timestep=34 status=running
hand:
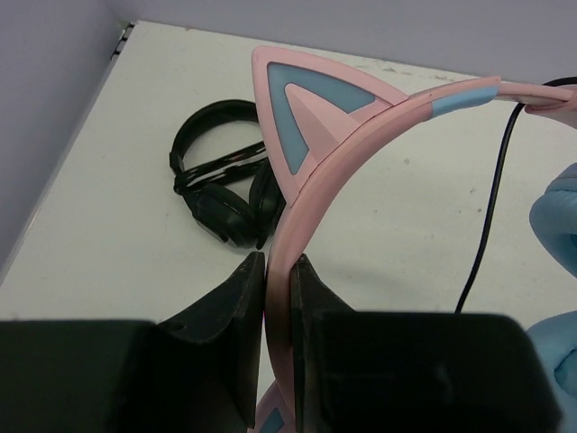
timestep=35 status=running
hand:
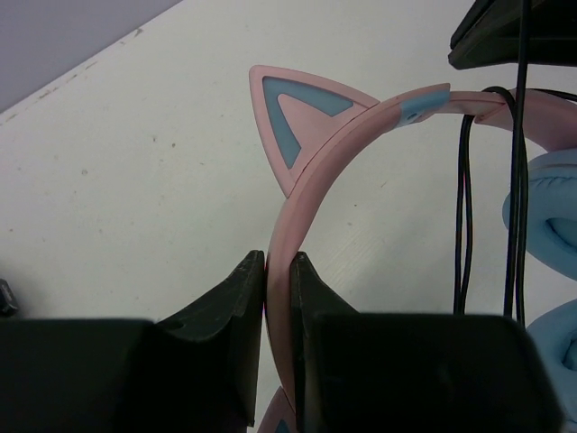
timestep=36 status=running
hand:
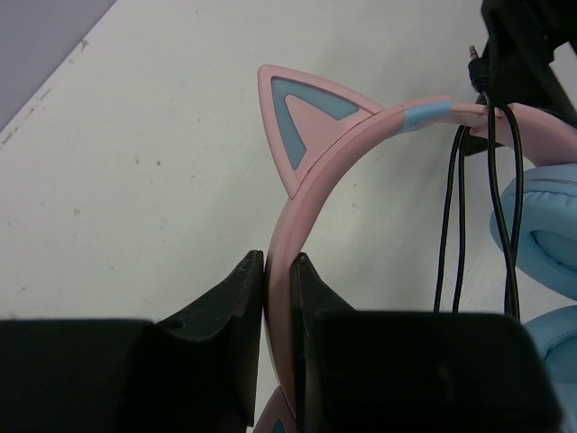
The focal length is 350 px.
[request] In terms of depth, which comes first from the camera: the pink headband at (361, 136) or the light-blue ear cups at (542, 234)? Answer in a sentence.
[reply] Between the pink headband at (361, 136) and the light-blue ear cups at (542, 234), the one closer to the camera is the pink headband.
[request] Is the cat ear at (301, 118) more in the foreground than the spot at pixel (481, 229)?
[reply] Yes.
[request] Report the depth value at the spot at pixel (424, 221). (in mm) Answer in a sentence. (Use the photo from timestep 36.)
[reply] Relative to the camera, the spot at pixel (424, 221) sits at a depth of 369 mm.
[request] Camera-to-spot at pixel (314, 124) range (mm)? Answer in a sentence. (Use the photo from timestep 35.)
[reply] The camera sees the spot at pixel (314, 124) at a depth of 132 mm.
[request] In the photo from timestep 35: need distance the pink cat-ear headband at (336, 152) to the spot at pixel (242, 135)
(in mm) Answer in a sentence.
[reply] A string stretched from the pink cat-ear headband at (336, 152) to the spot at pixel (242, 135) would measure 317 mm.
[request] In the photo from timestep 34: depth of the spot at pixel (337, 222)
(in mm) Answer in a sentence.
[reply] The spot at pixel (337, 222) sits 442 mm from the camera.
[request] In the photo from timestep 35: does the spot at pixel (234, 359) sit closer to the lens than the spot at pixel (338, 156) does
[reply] Yes.
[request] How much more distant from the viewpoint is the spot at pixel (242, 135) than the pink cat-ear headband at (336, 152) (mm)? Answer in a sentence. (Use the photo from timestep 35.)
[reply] The front-to-back separation from the pink cat-ear headband at (336, 152) back to the spot at pixel (242, 135) is 298 mm.
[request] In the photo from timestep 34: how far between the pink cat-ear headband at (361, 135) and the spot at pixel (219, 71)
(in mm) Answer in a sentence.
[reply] The vector from the pink cat-ear headband at (361, 135) to the spot at pixel (219, 71) has a length of 477 mm.
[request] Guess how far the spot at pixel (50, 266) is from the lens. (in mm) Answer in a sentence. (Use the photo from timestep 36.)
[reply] From where the picture was taken, the spot at pixel (50, 266) is about 388 mm away.
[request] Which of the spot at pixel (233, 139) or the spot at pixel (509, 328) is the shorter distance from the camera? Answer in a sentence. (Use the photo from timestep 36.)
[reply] Of the spot at pixel (509, 328) and the spot at pixel (233, 139), the one nearer the lens is the spot at pixel (509, 328).
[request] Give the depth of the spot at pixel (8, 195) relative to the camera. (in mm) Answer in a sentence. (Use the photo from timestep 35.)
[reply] The z-distance from the camera to the spot at pixel (8, 195) is 403 mm.
